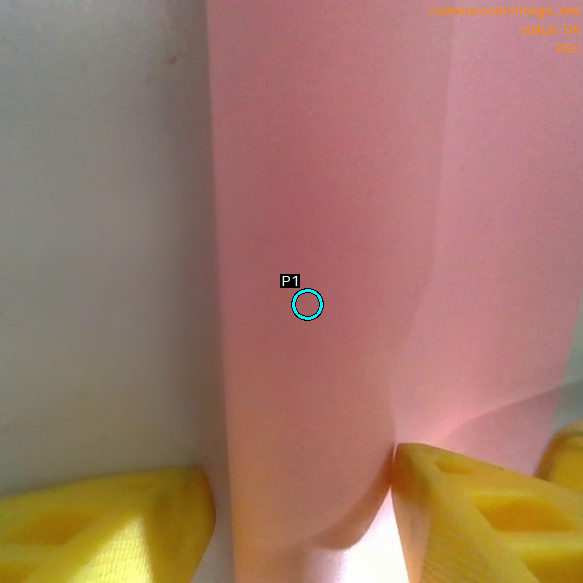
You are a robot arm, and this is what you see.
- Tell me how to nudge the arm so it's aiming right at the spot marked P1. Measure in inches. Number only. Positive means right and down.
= 0.2, -1.4
